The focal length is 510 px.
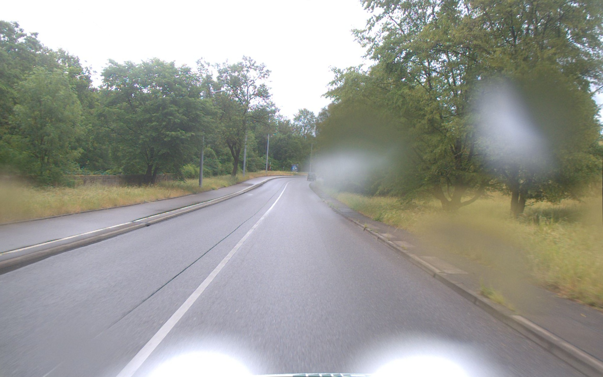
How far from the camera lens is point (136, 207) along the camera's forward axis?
23.8 metres

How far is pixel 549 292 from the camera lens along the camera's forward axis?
7.28 meters

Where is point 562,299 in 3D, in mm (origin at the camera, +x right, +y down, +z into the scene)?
(3438, 1455, 6800)

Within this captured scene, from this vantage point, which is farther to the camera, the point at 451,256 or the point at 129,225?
the point at 129,225

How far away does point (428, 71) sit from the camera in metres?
26.3

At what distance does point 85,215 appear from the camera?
17.9 metres

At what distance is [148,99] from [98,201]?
60.7 ft

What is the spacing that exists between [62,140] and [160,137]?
13.7 meters

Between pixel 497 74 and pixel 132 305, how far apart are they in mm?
16200

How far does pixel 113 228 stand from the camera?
15066mm

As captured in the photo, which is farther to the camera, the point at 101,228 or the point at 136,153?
the point at 136,153

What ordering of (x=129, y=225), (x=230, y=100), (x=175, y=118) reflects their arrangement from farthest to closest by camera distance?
(x=230, y=100)
(x=175, y=118)
(x=129, y=225)

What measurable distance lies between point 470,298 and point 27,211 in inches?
555

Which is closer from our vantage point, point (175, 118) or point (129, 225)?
point (129, 225)

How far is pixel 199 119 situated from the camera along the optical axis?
39.1 m

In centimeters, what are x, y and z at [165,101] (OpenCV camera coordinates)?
(-1037, -583, 3717)

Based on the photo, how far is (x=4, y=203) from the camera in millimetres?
14018

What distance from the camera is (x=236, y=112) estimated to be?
70.1 metres

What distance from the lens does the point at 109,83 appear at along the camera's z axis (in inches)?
1585

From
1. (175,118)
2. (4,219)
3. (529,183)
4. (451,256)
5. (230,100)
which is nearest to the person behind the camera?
(451,256)

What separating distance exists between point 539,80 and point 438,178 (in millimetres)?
6104

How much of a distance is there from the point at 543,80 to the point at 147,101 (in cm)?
2910

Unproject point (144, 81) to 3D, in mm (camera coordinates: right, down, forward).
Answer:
(-12294, -7488, 38525)
